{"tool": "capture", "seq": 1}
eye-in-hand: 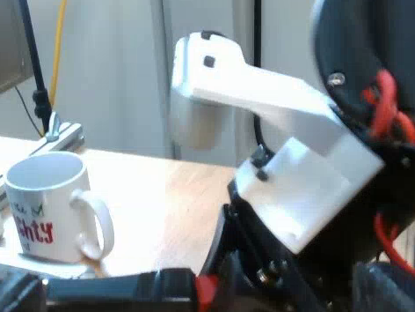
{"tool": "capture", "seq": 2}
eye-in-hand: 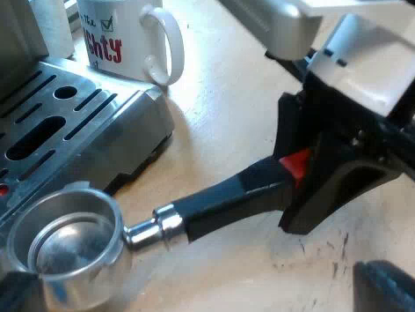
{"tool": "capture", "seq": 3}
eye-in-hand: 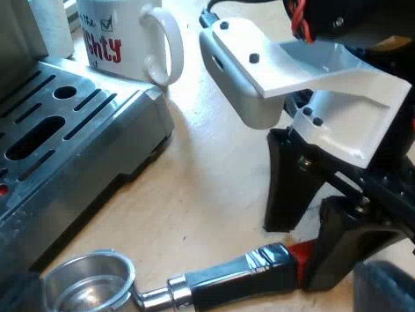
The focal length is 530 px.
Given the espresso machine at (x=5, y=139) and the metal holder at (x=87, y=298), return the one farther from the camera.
the espresso machine
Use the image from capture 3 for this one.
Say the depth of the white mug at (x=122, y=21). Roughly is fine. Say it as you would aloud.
forty-nine centimetres
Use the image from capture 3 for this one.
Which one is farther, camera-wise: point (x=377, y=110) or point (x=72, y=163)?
point (x=72, y=163)
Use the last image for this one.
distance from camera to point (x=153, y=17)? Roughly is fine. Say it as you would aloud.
forty-nine centimetres
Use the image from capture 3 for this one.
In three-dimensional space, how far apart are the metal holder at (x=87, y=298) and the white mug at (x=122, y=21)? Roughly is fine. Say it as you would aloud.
twenty-seven centimetres
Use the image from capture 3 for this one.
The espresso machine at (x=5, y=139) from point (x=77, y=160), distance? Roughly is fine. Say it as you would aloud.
six centimetres
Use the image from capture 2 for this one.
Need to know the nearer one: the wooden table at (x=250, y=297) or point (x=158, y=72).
the wooden table at (x=250, y=297)
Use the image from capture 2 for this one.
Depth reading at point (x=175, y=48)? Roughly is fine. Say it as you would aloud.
forty-nine centimetres
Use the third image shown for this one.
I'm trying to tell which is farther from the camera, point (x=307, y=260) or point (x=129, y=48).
point (x=129, y=48)
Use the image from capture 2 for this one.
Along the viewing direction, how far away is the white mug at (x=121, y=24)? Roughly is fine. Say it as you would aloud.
forty-nine centimetres
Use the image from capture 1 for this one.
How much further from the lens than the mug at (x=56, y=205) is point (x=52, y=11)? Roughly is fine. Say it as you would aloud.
eighty-five centimetres
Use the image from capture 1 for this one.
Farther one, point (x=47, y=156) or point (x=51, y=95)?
point (x=51, y=95)
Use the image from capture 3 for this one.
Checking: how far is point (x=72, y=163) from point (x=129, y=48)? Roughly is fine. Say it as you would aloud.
eighteen centimetres
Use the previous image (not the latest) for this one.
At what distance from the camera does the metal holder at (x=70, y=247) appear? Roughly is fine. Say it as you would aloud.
twenty-nine centimetres
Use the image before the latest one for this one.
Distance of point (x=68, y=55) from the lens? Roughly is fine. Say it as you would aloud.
fifty-nine centimetres
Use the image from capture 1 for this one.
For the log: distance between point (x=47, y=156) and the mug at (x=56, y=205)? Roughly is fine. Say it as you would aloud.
eight centimetres
